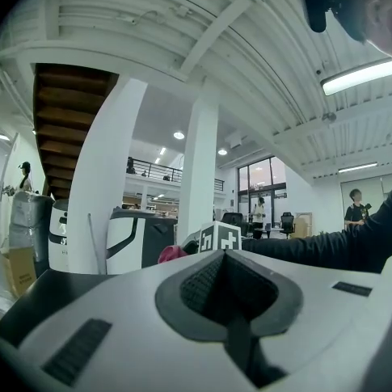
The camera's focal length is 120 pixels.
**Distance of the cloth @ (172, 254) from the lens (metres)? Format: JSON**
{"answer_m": 0.31}

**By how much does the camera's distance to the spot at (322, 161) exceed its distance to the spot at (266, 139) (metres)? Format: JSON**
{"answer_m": 0.45}

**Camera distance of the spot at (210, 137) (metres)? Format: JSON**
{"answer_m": 1.10}

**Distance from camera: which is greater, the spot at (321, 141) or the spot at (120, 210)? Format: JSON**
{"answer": "spot at (321, 141)"}

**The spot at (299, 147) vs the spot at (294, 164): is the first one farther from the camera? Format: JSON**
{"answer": false}

